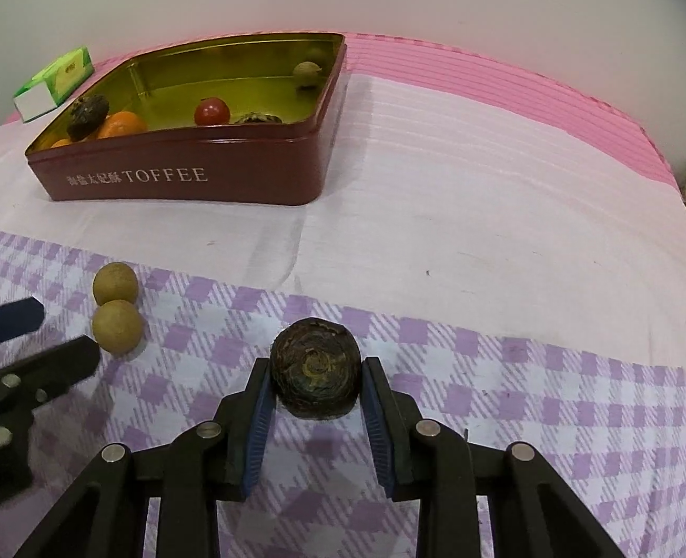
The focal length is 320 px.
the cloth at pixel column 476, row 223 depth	17.5 cm
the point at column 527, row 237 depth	17.2 cm
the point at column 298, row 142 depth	14.2 cm
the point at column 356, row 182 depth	18.7 cm
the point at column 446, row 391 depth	12.5 cm
